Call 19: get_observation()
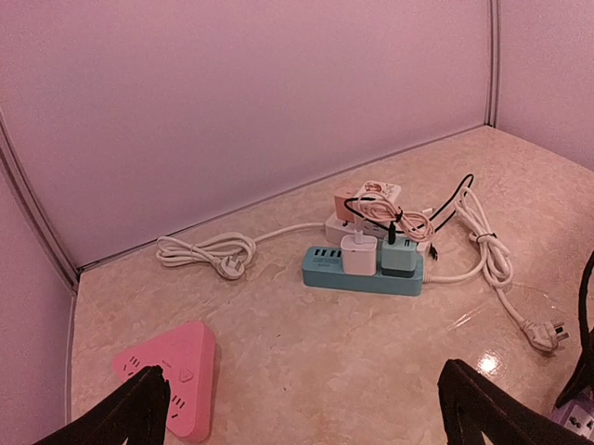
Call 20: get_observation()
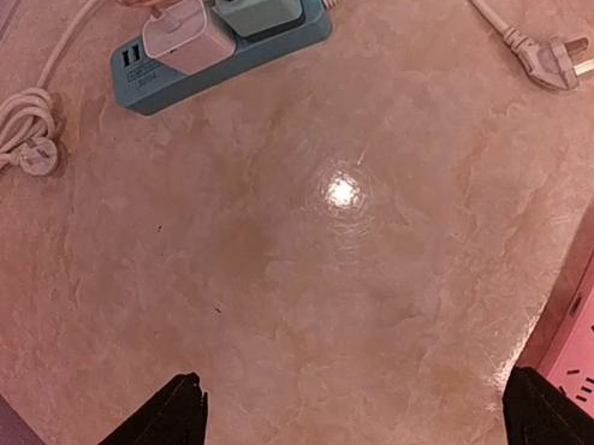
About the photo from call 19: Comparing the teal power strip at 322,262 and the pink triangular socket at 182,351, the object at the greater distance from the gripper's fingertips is the teal power strip.
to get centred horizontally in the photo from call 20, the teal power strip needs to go right.
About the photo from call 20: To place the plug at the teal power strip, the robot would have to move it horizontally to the left in the image.
